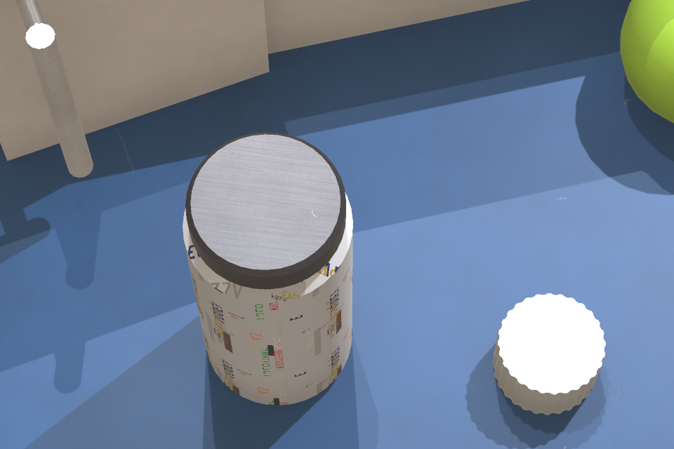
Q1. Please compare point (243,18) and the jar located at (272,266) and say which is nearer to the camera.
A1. the jar located at (272,266)

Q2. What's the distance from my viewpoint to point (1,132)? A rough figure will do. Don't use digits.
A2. seventy-six centimetres

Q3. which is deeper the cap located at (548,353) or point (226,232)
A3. the cap located at (548,353)

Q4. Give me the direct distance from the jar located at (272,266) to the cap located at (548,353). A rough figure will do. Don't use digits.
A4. sixteen centimetres

